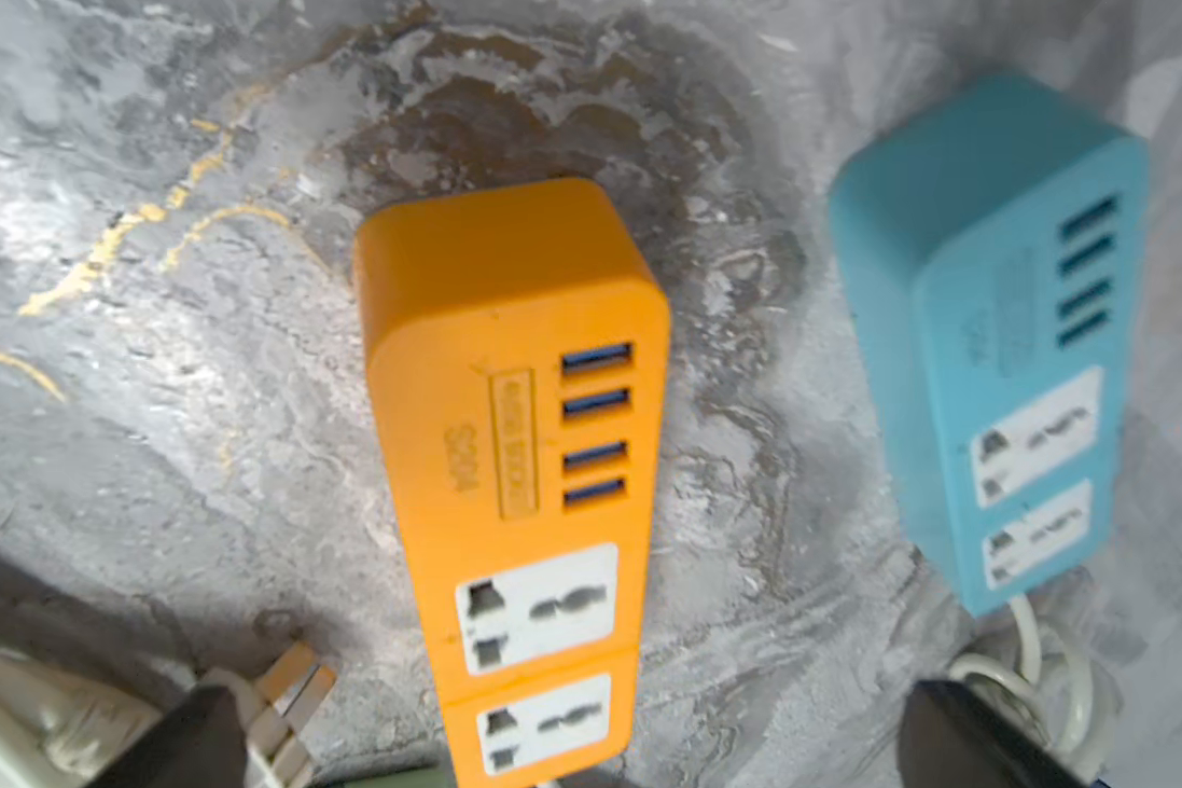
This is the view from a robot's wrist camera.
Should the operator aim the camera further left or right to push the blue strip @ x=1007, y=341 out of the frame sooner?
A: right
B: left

B

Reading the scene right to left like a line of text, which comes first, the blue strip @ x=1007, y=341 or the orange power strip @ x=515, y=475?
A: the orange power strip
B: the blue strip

B

